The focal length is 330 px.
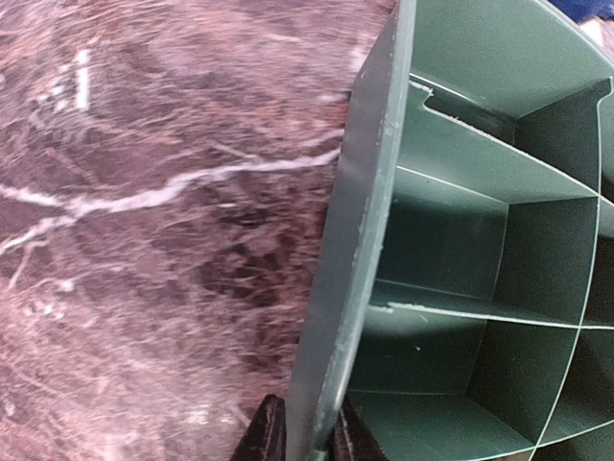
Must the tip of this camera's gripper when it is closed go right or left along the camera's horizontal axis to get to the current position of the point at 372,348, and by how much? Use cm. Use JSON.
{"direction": "right", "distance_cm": 3.5}

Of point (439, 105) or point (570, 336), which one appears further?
point (439, 105)

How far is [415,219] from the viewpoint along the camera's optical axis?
0.162 metres

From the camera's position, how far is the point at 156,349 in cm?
14.4

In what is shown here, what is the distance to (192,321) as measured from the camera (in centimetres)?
14.7

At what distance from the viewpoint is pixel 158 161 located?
14.4 cm

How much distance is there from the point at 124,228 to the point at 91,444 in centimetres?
13.1

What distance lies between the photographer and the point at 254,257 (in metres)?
0.151

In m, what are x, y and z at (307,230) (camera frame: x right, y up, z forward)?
(0.004, 0.000, 0.154)

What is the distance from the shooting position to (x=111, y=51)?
0.453ft

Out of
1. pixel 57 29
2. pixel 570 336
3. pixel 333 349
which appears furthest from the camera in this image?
pixel 57 29

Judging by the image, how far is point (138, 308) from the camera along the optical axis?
0.469ft

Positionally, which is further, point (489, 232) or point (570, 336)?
point (489, 232)

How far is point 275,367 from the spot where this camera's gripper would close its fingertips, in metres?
0.065

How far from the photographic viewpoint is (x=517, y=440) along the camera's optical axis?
11.0cm

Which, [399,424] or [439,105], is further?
[439,105]

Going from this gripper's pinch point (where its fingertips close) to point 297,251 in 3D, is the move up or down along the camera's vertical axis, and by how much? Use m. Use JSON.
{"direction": "up", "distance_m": 0.043}

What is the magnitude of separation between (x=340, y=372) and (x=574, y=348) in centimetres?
11.6

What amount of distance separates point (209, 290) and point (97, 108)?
0.109m

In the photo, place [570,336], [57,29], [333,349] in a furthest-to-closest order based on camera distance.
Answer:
[57,29]
[570,336]
[333,349]

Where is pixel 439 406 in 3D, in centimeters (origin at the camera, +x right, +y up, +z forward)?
(7.5, -9.3, 14.8)

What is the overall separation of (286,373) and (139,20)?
0.663ft

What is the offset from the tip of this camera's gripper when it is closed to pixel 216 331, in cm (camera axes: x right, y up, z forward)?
(-4.1, 0.4, 5.8)

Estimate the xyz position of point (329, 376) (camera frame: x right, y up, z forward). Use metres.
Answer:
(0.007, -0.033, 0.071)

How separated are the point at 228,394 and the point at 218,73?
0.523ft

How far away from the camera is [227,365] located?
149 mm

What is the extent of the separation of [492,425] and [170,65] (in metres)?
0.243
